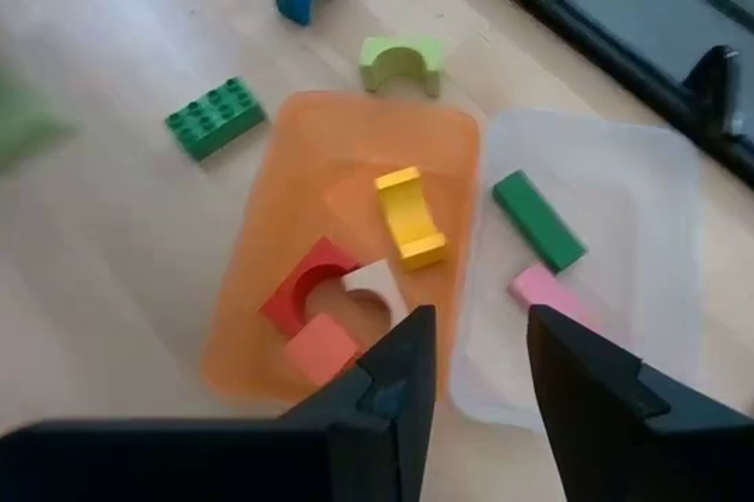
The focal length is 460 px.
### To get the yellow arched block near (x=409, y=216) sliding away from the green bar, which side of it do I hit, left or right, camera view?
[a] right
[b] left
a

### Is it wrong to say the yellow arched block near (x=409, y=216) isn't to the left of the green bar?
[a] yes
[b] no
a

